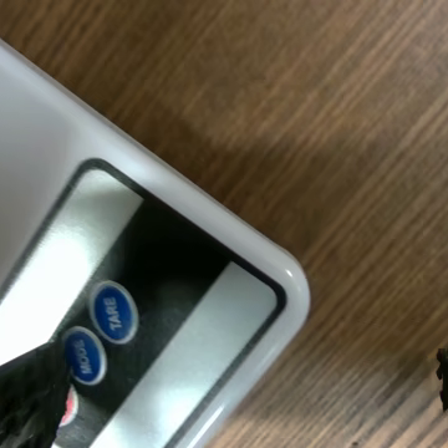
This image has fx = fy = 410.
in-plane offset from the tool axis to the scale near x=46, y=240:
left 4.8 centimetres / up 2.9 centimetres
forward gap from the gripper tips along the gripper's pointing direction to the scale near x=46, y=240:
0.9 centimetres
